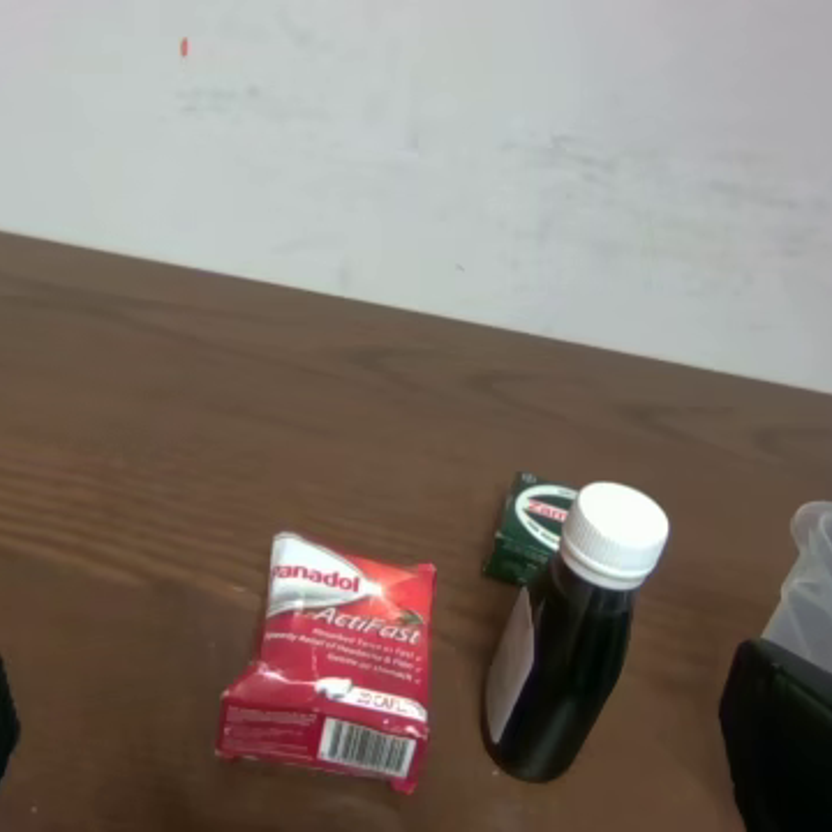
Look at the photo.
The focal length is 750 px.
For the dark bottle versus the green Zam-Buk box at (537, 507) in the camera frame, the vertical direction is down.
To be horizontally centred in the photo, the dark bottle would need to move left.
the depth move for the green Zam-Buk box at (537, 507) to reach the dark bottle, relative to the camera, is closer
